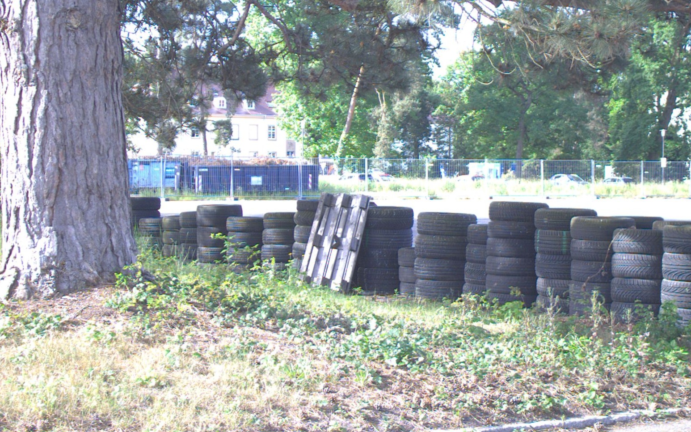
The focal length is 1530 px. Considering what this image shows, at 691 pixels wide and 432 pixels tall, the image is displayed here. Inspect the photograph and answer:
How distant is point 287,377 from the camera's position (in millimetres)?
8838

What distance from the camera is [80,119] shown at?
10.8 m

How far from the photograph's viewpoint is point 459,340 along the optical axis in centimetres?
1055

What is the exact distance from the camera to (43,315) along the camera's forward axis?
10.4 m

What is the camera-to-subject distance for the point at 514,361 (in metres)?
9.51

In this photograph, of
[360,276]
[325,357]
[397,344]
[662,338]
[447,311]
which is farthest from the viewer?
[360,276]

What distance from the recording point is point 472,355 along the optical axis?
10006mm

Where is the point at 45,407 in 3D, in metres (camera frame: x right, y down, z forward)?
(-1.56, 0.99, 7.94)

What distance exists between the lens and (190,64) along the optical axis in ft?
59.3

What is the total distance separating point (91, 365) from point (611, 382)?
320 centimetres

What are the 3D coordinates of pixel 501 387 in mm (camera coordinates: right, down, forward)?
(928, 1011, 9137)

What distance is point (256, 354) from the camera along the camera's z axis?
31.2 feet

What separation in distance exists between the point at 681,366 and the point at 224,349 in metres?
3.18

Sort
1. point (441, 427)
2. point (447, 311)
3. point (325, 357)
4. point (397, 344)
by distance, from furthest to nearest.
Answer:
point (447, 311) → point (397, 344) → point (325, 357) → point (441, 427)

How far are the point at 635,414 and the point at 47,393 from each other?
3.46 meters

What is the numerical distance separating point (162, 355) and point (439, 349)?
2.03 m

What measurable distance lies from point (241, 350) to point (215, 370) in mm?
502

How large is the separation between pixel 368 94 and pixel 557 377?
29.4ft

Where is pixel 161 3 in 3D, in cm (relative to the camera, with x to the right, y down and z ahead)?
(-210, -241, 1740)

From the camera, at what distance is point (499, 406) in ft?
28.7

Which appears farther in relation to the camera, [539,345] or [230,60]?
[230,60]

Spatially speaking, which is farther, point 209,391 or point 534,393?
point 534,393

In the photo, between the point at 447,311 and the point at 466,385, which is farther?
the point at 447,311
